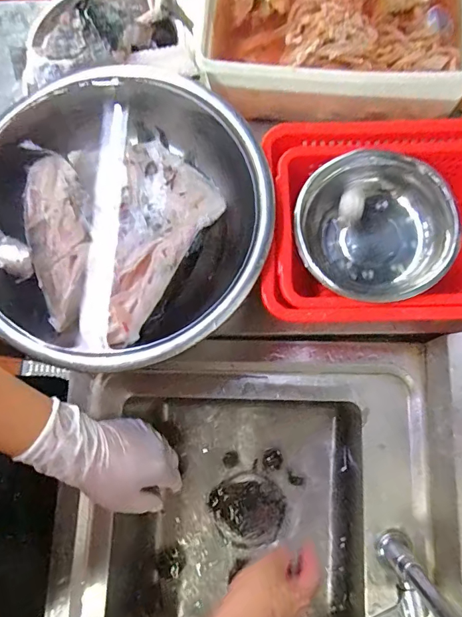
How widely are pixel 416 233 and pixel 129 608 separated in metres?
0.674

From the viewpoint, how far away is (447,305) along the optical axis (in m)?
0.438

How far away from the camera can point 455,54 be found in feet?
1.789

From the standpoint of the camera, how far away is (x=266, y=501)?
0.660 meters

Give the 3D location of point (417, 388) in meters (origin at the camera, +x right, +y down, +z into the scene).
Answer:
(0.241, 0.103, 0.528)

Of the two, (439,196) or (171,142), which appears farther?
(171,142)

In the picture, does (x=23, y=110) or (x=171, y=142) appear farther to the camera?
(x=171, y=142)

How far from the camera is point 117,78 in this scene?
1.707ft

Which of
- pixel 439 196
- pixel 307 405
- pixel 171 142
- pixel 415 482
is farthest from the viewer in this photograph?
pixel 307 405

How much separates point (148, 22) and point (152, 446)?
546 millimetres

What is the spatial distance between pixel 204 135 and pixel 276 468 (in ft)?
1.651

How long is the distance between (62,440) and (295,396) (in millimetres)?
276

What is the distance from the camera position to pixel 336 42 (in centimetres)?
55.0

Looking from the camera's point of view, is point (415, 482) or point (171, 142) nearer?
point (415, 482)

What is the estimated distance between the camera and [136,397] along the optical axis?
572mm

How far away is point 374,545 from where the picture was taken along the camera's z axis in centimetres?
51.1

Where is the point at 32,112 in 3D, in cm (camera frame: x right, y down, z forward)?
(-22.7, -22.5, 51.9)

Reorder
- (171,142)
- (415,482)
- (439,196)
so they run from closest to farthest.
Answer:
(439,196) < (415,482) < (171,142)

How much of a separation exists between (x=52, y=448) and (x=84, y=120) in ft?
1.227

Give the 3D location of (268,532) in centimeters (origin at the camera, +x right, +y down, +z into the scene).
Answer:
(6.0, 34.7, 65.0)

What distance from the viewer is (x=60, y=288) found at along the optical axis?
511 mm

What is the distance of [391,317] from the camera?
1.441ft

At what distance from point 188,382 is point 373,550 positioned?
1.024 ft
